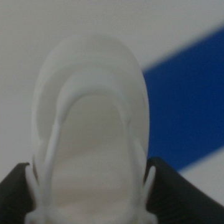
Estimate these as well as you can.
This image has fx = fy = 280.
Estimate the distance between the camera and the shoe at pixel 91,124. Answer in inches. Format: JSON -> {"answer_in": 8.0}
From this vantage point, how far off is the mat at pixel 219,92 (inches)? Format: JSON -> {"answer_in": 10.0}
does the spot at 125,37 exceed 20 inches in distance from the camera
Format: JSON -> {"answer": false}
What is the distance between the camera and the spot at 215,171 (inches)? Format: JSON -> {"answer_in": 10.5}
